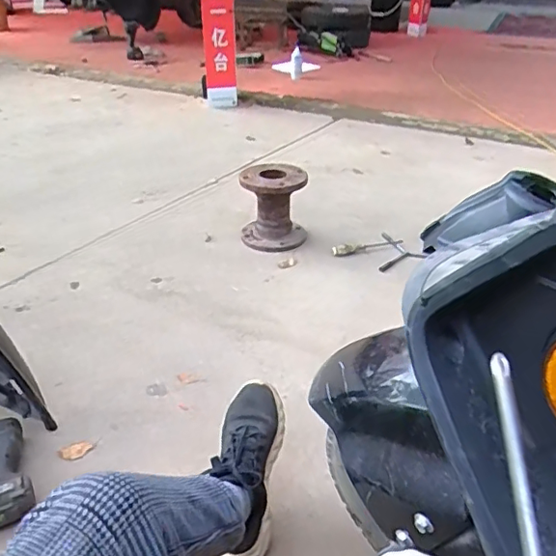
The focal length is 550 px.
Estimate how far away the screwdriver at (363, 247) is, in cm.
144.7
